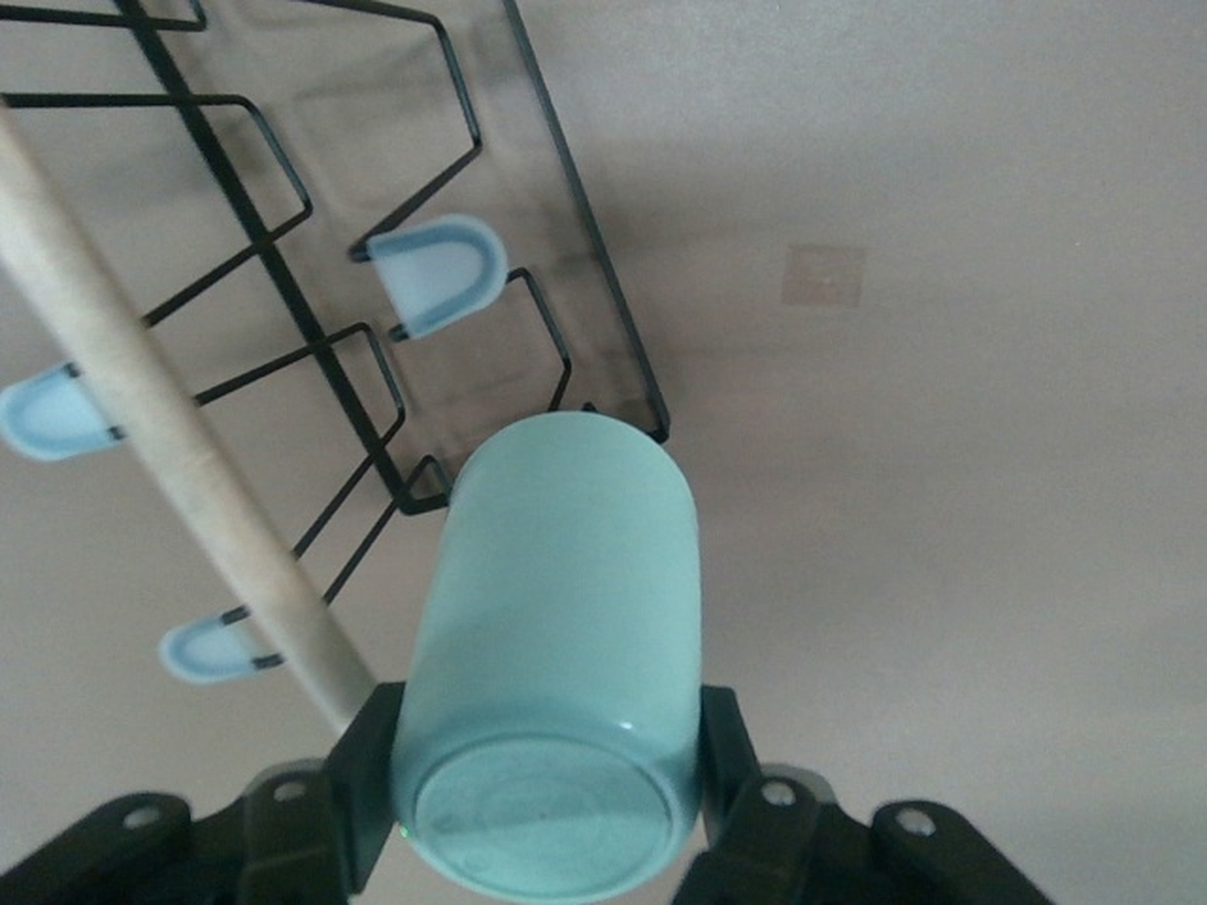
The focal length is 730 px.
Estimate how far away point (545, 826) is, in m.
0.128
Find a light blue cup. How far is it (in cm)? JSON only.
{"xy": [542, 768], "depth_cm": 12.1}
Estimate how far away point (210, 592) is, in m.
0.387
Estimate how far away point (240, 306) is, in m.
0.310
